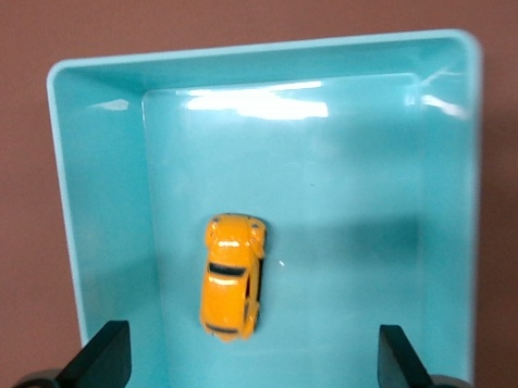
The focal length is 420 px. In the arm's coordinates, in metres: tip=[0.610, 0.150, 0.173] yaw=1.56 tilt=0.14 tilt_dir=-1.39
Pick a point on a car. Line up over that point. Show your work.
Car: pixel (232, 274)
Spot straight below the gripper: (300, 240)
Offset right in the picture ~ -0.050 m
Offset up in the picture ~ -0.021 m
Picture right, in the arm's axes = (cos(yaw), sin(yaw)) = (cos(1.56), sin(1.56)) = (0.011, 1.000)
Picture up, in the arm's axes = (-sin(yaw), cos(yaw)) = (-1.000, 0.011)
Move = offset right * picture right + offset up * picture up = -0.050 * (0.011, 1.000) + (-0.021) * (-1.000, 0.011) = (0.020, -0.050) m
Goal = tip + move = (0.610, 0.150) + (0.020, -0.050) = (0.630, 0.100) m
Distance to move = sqrt(0.020**2 + (-0.050)**2) = 0.054 m
Lined up already (within 0.02 m)? 0.054 >= 0.02, so no
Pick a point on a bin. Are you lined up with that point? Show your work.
Bin: pixel (95, 228)
Spot straight below the gripper: (300, 240)
Offset right in the picture ~ -0.130 m
Offset up in the picture ~ 0.024 m
Picture right, in the arm's axes = (cos(yaw), sin(yaw)) = (cos(1.56), sin(1.56)) = (0.011, 1.000)
Picture up, in the arm's axes = (-sin(yaw), cos(yaw)) = (-1.000, 0.011)
Move = offset right * picture right + offset up * picture up = -0.130 * (0.011, 1.000) + 0.024 * (-1.000, 0.011) = (-0.025, -0.130) m
Goal = tip + move = (0.610, 0.150) + (-0.025, -0.130) = (0.585, 0.020) m
Distance to move = sqrt((-0.025)**2 + (-0.130)**2) = 0.132 m
Lined up (within 0.02 m)? 0.132 >= 0.02, so no
